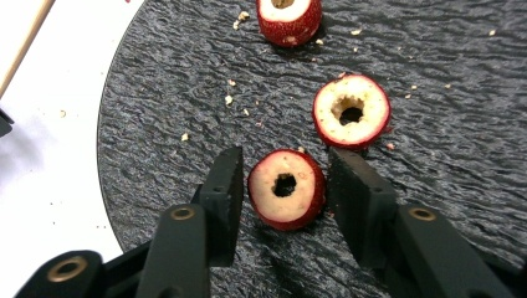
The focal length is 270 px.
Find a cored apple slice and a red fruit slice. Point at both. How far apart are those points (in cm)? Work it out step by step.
Cored apple slice: pixel (290, 18), depth ≈ 11.4 cm
Red fruit slice: pixel (286, 183), depth ≈ 10.6 cm
Gap across the image ≈ 6.9 cm
Depth gap = 11.4 - 10.6 = 0.8 cm
Distance = √(gap across the image² + depth gap²) = √(6.9² + 0.8²) = 6.9 cm
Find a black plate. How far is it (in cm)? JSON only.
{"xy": [454, 167], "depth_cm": 9.7}
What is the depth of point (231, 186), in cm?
7.6
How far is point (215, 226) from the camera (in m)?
0.071
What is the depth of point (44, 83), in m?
0.203
